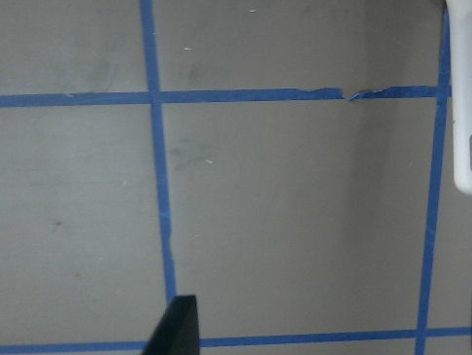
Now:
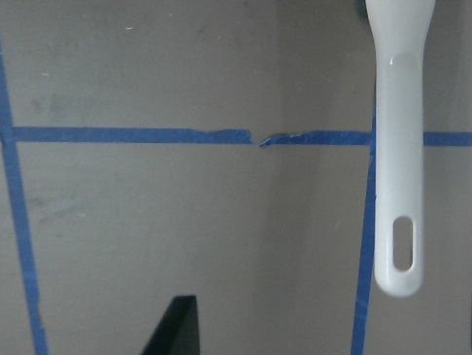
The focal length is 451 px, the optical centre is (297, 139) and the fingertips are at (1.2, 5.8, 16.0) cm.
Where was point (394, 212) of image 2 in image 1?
[469, 130]
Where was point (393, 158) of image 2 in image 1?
[467, 89]
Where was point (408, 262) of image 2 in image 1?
out of view
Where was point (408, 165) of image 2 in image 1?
out of view
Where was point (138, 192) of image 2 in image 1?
[253, 141]
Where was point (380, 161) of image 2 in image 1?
[457, 95]
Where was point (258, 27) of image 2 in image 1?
[350, 6]
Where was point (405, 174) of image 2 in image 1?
out of view
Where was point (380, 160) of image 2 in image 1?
[457, 94]
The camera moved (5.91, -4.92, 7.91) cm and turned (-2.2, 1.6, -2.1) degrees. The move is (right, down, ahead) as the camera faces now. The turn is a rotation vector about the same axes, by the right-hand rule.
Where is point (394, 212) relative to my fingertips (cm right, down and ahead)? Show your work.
Same point in image 1: (469, 130)
Lens distortion: small
With the camera's turn undone = (469, 130) rotated by (2.2, -1.6, 2.1) degrees = (455, 119)
Parallax in y = 119 - 212 = -93 px
Pixels from centre = 119 - 139 = -20 px
Depth = (focal length * move down - pixels from centre * move ahead) / parallax = (451 * (-4.92) - (-20) * 7.91) / (-93) = (-2218.92 - (-158.2)) / (-93) = -2060.72 / (-93) = 22.2 cm
Right of the camera = (x - centre x) * depth / focal length = (394 - 297) * 22.2 / 451 = 4.8 cm
Down from the camera = (y - centre y) * depth / focal length = (212 - 139) * 22.2 / 451 = 3.6 cm
Offset = (right, down, depth) - fingertips = (4.8, 3.6, 22.2) - (1.2, 5.8, 16.0) = (3.6, -2.2, 6.2) cm
Between the fingers? no
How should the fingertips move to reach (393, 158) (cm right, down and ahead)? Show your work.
Same point in image 1: (467, 89)
Lens distortion: small
With the camera's turn undone = (467, 89) rotated by (2.2, -1.6, 2.1) degrees = (456, 78)
Parallax in y = 78 - 158 = -80 px
Pixels from centre = 78 - 139 = -61 px
Depth = (focal length * move down - pixels from centre * move ahead) / parallax = (451 * (-4.92) - (-61) * 7.91) / (-80) = (-2218.92 - (-482.51)) / (-80) = -1736.41 / (-80) = 21.7 cm
Right of the camera = (x - centre x) * depth / focal length = (393 - 297) * 21.7 / 451 = 4.6 cm
Down from the camera = (y - centre y) * depth / focal length = (158 - 139) * 21.7 / 451 = 0.9 cm
Offset = (right, down, depth) - fingertips = (4.6, 0.9, 21.7) - (1.2, 5.8, 16.0) = (3.4, -4.9, 5.7) cm
Between the fingers? no
